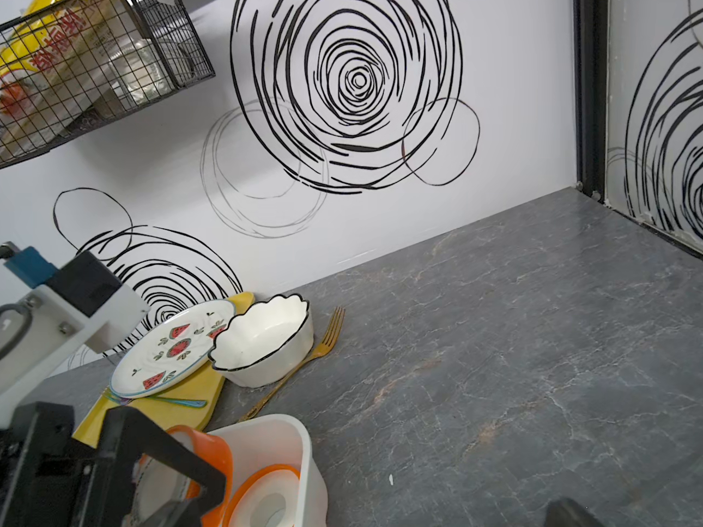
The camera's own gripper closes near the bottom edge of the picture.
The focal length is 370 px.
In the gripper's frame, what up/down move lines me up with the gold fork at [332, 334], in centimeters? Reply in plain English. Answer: The up/down move of the end effector in its own frame that lines it up with the gold fork at [332, 334] is 15.4 cm down.
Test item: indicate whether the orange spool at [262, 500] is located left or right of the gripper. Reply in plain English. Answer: To center on the orange spool at [262, 500], the arm must translate left.
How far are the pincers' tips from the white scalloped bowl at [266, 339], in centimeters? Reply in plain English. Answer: Straight-line range from the fingertips to the white scalloped bowl at [266, 339]: 44.4 cm.
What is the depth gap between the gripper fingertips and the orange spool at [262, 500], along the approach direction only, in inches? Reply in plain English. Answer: Along where the gripper points, the separation between its tips and the orange spool at [262, 500] is 5.4 in.
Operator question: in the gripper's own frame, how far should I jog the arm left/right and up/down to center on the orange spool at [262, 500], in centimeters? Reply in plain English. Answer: Aligning the claw with the orange spool at [262, 500] in the gripper frame takes 8.8 cm left and 17.1 cm down.
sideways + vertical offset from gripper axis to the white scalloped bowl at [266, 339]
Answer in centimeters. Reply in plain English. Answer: In gripper coordinates, pointing the fingers straight at the white scalloped bowl at [266, 339] calls for a shift of 15.0 cm left and 17.7 cm down.
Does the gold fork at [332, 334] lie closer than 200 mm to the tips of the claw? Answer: No
